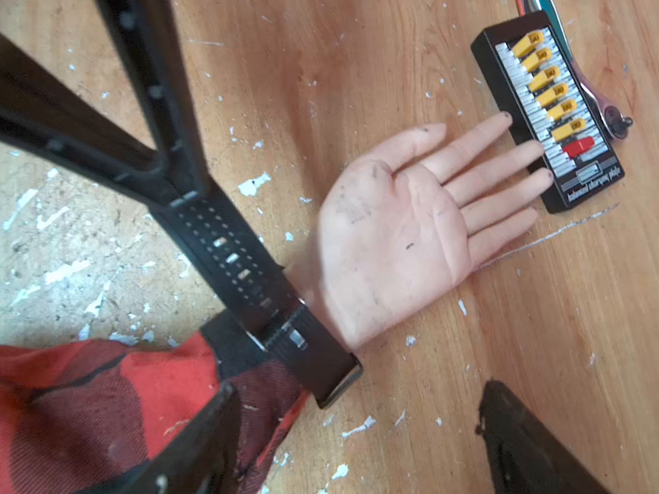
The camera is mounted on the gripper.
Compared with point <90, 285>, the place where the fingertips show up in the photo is lower.
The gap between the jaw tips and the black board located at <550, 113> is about 24.6 cm.
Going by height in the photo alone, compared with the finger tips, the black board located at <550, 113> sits higher.
